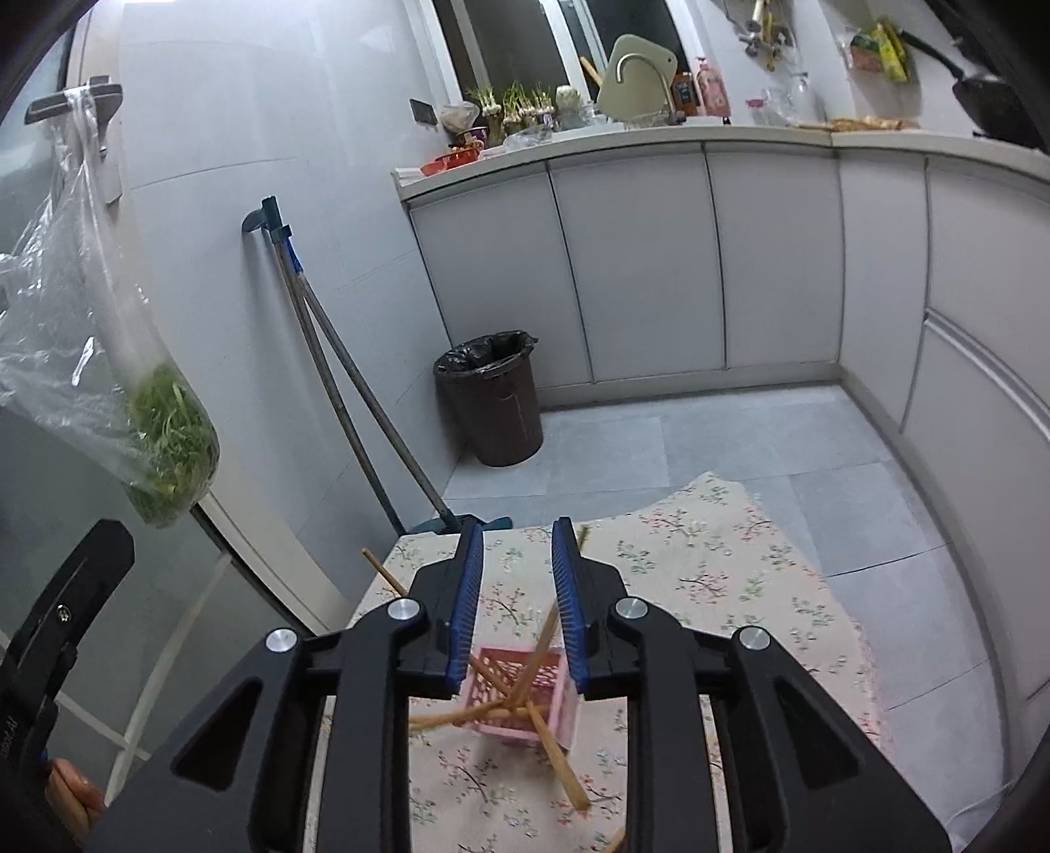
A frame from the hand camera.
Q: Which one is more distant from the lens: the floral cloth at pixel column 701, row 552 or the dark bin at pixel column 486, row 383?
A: the dark bin
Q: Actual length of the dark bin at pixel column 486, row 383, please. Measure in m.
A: approximately 0.36 m
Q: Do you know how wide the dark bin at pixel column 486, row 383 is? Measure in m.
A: approximately 0.22 m
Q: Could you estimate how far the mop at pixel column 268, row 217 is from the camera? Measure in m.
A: approximately 0.42 m
